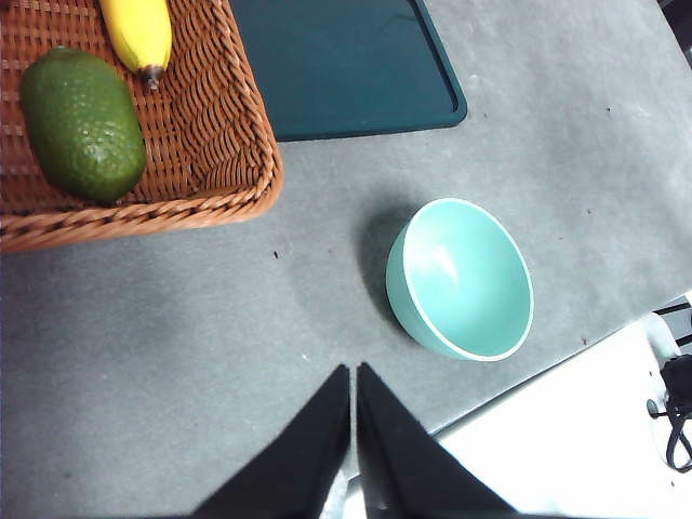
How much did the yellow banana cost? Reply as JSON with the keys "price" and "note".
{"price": null, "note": "The price can't be told from the photo."}

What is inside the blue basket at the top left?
The basket isn't blue but brown, and it holds a yellow banana and a dark green fruit.

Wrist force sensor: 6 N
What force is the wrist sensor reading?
The wrist force sensor reads 6 N.

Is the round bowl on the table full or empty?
It is empty.

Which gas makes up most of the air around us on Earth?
Nitrogen.

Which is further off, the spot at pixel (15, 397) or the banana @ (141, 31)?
the banana @ (141, 31)

